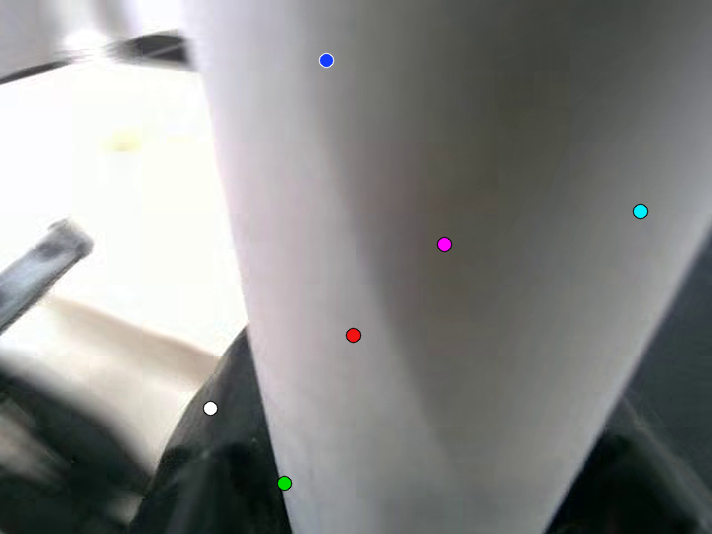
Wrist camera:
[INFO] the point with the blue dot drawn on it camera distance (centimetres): 4.2
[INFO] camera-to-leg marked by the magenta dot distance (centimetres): 4.8
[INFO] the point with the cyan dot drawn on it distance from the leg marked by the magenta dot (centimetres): 2.0
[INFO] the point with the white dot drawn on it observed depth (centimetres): 6.1
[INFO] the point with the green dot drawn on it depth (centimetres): 6.2
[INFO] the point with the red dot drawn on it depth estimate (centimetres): 5.6
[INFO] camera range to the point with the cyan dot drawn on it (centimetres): 4.6
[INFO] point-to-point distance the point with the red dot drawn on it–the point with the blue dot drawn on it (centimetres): 3.2
